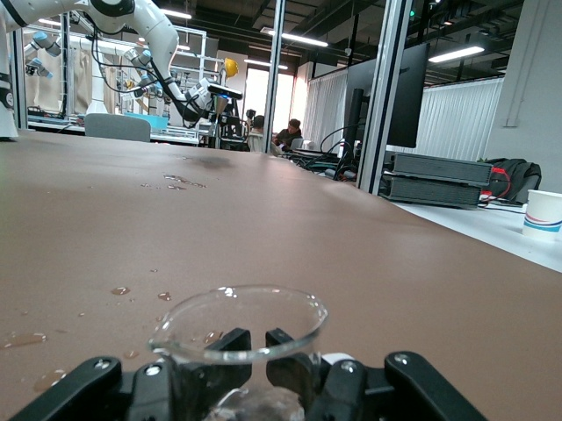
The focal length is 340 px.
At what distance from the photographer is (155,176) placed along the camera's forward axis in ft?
2.344

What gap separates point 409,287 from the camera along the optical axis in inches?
12.06

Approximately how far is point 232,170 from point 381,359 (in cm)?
82.4

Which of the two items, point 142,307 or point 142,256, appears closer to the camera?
point 142,307

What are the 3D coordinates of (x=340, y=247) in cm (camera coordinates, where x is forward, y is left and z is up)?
(39.3, -6.6, -4.1)

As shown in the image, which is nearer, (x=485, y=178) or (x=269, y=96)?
(x=485, y=178)

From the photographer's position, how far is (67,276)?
0.248 meters

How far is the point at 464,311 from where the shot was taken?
27.2 centimetres

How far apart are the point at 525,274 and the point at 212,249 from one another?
1.136 feet

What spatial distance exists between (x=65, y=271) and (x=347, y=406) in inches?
9.50

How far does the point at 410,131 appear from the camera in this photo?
43.38 inches

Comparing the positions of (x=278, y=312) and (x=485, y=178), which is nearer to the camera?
(x=278, y=312)

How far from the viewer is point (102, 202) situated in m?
0.462

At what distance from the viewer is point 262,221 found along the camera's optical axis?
465 mm

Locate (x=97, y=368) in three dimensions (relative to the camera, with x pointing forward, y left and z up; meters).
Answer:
(0.099, 0.055, -0.046)

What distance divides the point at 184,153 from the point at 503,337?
4.090 feet

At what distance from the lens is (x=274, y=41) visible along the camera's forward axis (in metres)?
1.735
